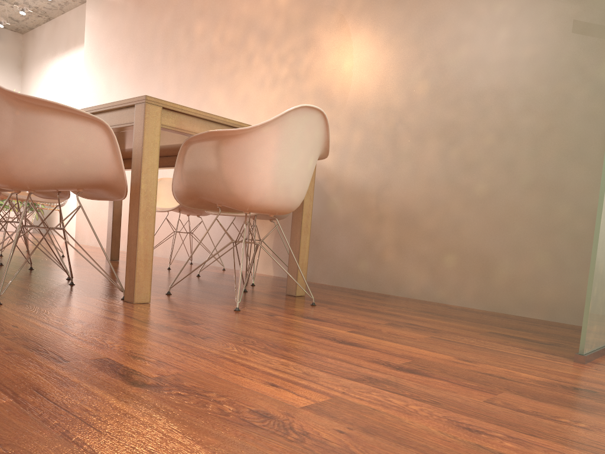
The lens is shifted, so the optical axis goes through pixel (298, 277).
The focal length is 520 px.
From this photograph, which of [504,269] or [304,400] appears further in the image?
[504,269]

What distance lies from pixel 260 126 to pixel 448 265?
148cm

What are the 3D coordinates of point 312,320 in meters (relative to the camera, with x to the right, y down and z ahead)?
(0.05, 0.17, 2.05)

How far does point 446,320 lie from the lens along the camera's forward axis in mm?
2346

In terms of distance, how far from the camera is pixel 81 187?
2077 mm

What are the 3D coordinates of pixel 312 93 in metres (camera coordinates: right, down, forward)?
(0.10, -1.31, 3.71)

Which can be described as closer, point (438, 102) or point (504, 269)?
point (504, 269)

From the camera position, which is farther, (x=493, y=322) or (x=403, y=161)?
(x=403, y=161)

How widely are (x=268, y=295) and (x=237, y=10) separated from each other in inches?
108

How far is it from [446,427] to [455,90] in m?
2.50

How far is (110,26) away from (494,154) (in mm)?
4638

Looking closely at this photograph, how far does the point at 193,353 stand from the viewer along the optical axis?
1348 mm

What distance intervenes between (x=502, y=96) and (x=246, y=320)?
1.93 meters

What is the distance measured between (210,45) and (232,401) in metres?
4.19

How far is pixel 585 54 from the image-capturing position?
2.53 m

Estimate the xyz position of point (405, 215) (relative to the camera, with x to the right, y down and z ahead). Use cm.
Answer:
(65, -38, 320)

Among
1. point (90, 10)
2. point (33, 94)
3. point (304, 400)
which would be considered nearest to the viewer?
point (304, 400)

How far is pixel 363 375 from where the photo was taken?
1.27 meters

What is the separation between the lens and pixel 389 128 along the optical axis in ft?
10.8

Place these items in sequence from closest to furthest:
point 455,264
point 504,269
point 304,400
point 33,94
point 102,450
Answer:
point 102,450
point 304,400
point 504,269
point 455,264
point 33,94

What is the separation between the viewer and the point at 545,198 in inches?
105

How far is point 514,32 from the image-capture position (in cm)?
275

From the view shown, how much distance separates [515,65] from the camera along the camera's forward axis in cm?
275
